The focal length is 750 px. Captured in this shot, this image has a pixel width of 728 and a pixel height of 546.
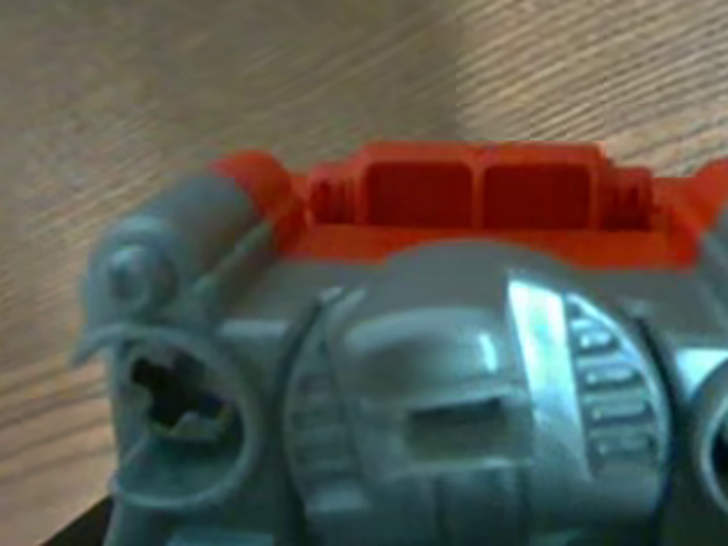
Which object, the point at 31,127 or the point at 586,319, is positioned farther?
the point at 31,127

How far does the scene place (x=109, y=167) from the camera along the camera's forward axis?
0.729ft

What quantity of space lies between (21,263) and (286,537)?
0.20 m

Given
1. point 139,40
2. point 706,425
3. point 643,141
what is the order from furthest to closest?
1. point 139,40
2. point 643,141
3. point 706,425

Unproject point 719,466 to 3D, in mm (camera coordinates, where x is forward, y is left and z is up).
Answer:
(64, -32, -17)

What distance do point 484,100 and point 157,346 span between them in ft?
0.41

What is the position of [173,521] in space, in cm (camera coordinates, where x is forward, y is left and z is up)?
(7.0, 1.7, -2.2)

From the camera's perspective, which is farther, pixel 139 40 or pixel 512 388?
pixel 139 40

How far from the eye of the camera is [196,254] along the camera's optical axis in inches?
2.69

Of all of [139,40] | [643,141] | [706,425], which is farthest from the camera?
[139,40]

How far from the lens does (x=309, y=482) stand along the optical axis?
7.2 centimetres

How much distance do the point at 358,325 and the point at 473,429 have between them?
0.54 inches

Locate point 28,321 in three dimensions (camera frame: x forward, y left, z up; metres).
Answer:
(0.253, 0.106, -0.015)

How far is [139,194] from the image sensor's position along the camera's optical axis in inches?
8.72

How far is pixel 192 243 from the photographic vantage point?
0.07m

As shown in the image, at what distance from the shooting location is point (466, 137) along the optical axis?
0.18 m

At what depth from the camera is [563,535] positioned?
70 mm

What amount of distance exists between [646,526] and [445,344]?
0.03m

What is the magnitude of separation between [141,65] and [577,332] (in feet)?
0.57

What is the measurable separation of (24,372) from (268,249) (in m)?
0.21

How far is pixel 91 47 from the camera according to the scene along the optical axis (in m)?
0.21

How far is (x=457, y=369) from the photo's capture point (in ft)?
0.21

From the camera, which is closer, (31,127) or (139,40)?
(139,40)
